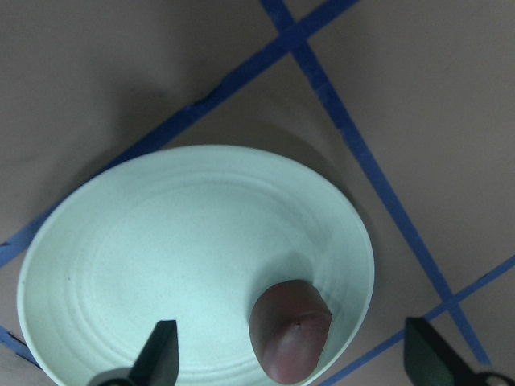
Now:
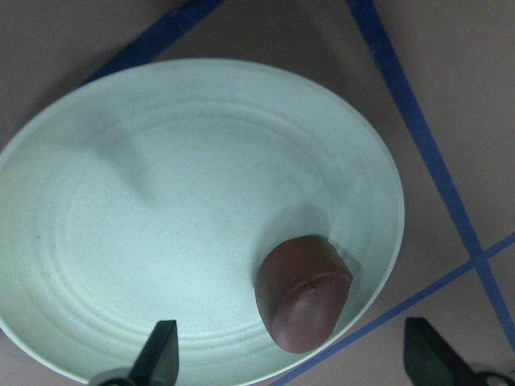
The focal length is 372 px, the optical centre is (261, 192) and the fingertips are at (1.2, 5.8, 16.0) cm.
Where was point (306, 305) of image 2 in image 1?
[292, 340]
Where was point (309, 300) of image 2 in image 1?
[294, 335]
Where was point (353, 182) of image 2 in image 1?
[331, 235]
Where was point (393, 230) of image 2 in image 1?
[366, 275]
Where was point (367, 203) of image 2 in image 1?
[343, 253]
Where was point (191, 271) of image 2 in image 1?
[193, 310]
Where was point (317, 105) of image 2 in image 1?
[297, 176]
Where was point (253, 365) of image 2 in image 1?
out of view
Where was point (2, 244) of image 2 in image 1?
[41, 284]
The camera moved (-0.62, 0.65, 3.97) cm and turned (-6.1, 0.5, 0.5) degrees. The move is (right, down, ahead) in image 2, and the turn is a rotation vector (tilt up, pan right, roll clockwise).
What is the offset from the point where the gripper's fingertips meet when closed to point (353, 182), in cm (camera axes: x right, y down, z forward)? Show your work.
In image 1: (331, 235)
Lens distortion: small
With the camera's turn undone = (331, 235) rotated by (6.1, -0.5, -0.5) degrees = (327, 195)
Shift in x = 327 - 353 = -26 px
Pixels from centre = 327 - 261 = 66 px
Depth = (focal length * move right - pixels from centre * move ahead) / shift = (372 * (-0.62) - 66 * 3.97) / (-26) = (-230.64 - 262.02) / (-26) = -492.66 / (-26) = 18.9 cm
Right of the camera = (x - centre x) * depth / focal length = (353 - 261) * 18.9 / 372 = 4.7 cm
Down from the camera = (y - centre y) * depth / focal length = (182 - 192) * 18.9 / 372 = -0.5 cm
From the fingertips = (right, down, depth) - fingertips = (4.7, -0.5, 18.9) - (1.2, 5.8, 16.0) = (3.5, -6.3, 2.9) cm
If I closed now, would that point be between the fingertips? no
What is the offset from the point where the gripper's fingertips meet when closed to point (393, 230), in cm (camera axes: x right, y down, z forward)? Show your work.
In image 1: (366, 275)
Lens distortion: small
With the camera's turn undone = (366, 275) rotated by (6.1, -0.5, -0.5) degrees = (361, 233)
Shift in x = 361 - 393 = -32 px
Pixels from centre = 361 - 261 = 100 px
Depth = (focal length * move right - pixels from centre * move ahead) / shift = (372 * (-0.62) - 100 * 3.97) / (-32) = (-230.64 - 397) / (-32) = -627.64 / (-32) = 19.6 cm
Right of the camera = (x - centre x) * depth / focal length = (393 - 261) * 19.6 / 372 = 7.0 cm
Down from the camera = (y - centre y) * depth / focal length = (230 - 192) * 19.6 / 372 = 2.0 cm
From the fingertips = (right, down, depth) - fingertips = (7.0, 2.0, 19.6) - (1.2, 5.8, 16.0) = (5.8, -3.8, 3.6) cm
If I closed now, would that point be between the fingertips? no
